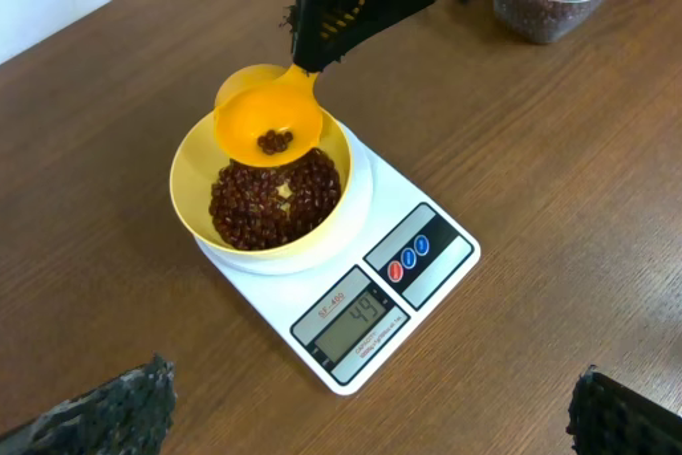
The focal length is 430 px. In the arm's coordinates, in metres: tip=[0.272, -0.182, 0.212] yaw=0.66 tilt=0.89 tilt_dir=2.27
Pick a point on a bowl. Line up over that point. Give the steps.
Bowl: at (191, 167)
Where the gripper would land: (391, 422)
Offset right in the image ≈ -0.137 m
Offset up in the image ≈ 0.159 m
Image right, in the arm's axes = (cos(yaw), sin(yaw)) = (cos(0.66), sin(0.66)) = (0.790, 0.613)
Image up, in the arm's axes = (-sin(yaw), cos(yaw)) = (-0.613, 0.790)
Move = offset right × image right + offset up × image up = -0.137 × (0.790, 0.613) + 0.159 × (-0.613, 0.790) = (-0.206, 0.042) m
New position = tip + move = (0.272, -0.182) + (-0.206, 0.042) = (0.066, -0.140) m
Distance to move = √((-0.206)² + 0.042²) = 0.210 m
Lined up before the move (within 0.02 m)? 0.210 ≥ 0.02, so no
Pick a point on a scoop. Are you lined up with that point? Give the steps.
Scoop: at (268, 118)
Where the gripper would land: (391, 422)
Offset right in the image ≈ -0.071 m
Offset up in the image ≈ 0.166 m
Image right, in the arm's axes = (cos(yaw), sin(yaw)) = (cos(0.66), sin(0.66)) = (0.790, 0.613)
Image up, in the arm's axes = (-sin(yaw), cos(yaw)) = (-0.613, 0.790)
Move = offset right × image right + offset up × image up = -0.071 × (0.790, 0.613) + 0.166 × (-0.613, 0.790) = (-0.158, 0.088) m
New position = tip + move = (0.272, -0.182) + (-0.158, 0.088) = (0.114, -0.094) m
Distance to move = √((-0.158)² + 0.088²) = 0.181 m
Lined up (within 0.02 m)? 0.181 ≥ 0.02, so no
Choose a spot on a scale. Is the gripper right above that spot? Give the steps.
Scale: at (409, 265)
Where the gripper would land: (391, 422)
Offset right in the image ≈ 0.014 m
Offset up in the image ≈ 0.108 m
Image right, in the arm's axes = (cos(yaw), sin(yaw)) = (cos(0.66), sin(0.66)) = (0.790, 0.613)
Image up, in the arm's axes = (-sin(yaw), cos(yaw)) = (-0.613, 0.790)
Move = offset right × image right + offset up × image up = 0.014 × (0.790, 0.613) + 0.108 × (-0.613, 0.790) = (-0.055, 0.094) m
New position = tip + move = (0.272, -0.182) + (-0.055, 0.094) = (0.217, -0.088) m
Distance to move = √((-0.055)² + 0.094²) = 0.109 m
Lined up (within 0.02 m)? 0.109 ≥ 0.02, so no
